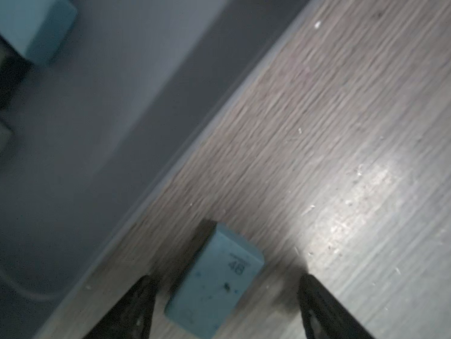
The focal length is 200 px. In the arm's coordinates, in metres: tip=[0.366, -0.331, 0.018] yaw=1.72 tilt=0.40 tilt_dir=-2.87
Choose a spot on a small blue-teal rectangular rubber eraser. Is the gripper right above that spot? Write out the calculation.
Small blue-teal rectangular rubber eraser: pixel (215, 282)
Spot straight below the gripper: (223, 288)
Gap right in the image ~ -0.003 m
Gap up in the image ~ 0.009 m
Image right, in the arm's axes = (cos(yaw), sin(yaw)) = (cos(1.72), sin(1.72)) = (-0.149, 0.989)
Image up, in the arm's axes = (-sin(yaw), cos(yaw)) = (-0.989, -0.149)
Move = gap right * image right + gap up * image up = -0.003 * (-0.149, 0.989) + 0.009 * (-0.989, -0.149) = (-0.008, -0.004) m
New position = tip + move = (0.366, -0.331) + (-0.008, -0.004) = (0.358, -0.335) m
Distance to move = sqrt((-0.008)**2 + (-0.004)**2) = 0.009 m
Lined up (within 0.02 m)? 0.009 < 0.02, so yes
